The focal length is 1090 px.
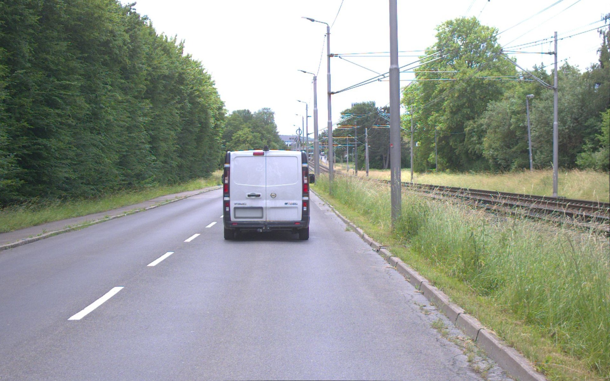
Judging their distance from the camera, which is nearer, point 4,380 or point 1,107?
point 4,380

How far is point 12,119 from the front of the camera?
3784 cm

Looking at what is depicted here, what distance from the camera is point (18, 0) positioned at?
36.6 meters

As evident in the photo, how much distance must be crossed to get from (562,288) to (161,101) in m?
65.0

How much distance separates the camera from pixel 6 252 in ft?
67.2

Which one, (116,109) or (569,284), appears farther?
(116,109)

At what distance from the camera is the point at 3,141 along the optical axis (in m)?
34.8

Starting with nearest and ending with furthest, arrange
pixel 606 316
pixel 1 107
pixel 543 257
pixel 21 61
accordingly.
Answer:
1. pixel 606 316
2. pixel 543 257
3. pixel 1 107
4. pixel 21 61

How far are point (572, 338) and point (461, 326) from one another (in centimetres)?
149

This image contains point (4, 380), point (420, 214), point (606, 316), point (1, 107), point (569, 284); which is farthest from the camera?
point (1, 107)

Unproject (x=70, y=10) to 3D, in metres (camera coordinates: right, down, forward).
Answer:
(-8.72, -6.57, 40.75)

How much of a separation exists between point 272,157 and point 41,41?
2020cm

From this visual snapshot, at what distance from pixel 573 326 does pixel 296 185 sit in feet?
42.8

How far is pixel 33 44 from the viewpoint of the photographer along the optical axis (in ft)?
123

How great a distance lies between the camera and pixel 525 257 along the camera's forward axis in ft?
43.1

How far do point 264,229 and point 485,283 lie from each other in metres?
9.27

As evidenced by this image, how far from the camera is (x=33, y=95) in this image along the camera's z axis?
38586 millimetres

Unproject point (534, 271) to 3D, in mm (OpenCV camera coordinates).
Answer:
(2309, 843, 10863)

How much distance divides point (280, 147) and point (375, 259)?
528cm

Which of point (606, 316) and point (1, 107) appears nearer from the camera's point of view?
point (606, 316)

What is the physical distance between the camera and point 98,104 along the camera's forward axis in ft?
159

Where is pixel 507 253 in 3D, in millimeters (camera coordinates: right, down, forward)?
(2566, 834, 13668)

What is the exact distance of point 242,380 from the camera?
7.69 metres
